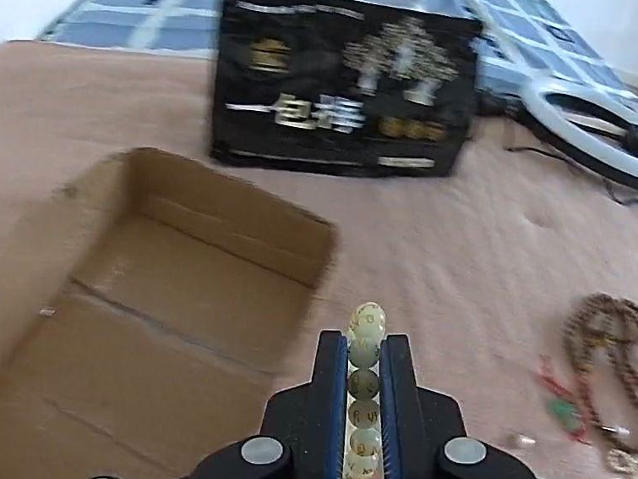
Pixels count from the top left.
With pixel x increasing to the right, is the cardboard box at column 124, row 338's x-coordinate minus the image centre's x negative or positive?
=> negative
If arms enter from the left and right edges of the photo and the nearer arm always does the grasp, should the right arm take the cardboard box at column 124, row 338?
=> no
